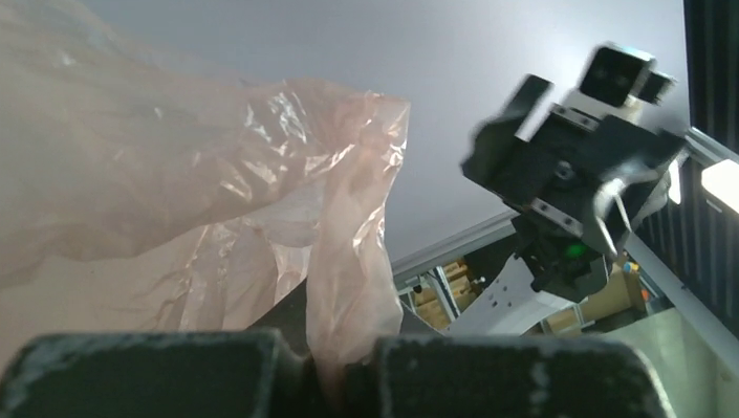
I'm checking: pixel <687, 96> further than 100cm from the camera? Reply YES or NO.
NO
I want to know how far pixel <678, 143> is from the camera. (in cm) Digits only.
32.1
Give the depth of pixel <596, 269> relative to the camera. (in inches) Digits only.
17.1
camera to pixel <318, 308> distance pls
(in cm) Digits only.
8.7
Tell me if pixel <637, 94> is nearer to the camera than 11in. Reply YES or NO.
NO
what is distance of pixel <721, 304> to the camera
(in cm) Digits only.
335.8
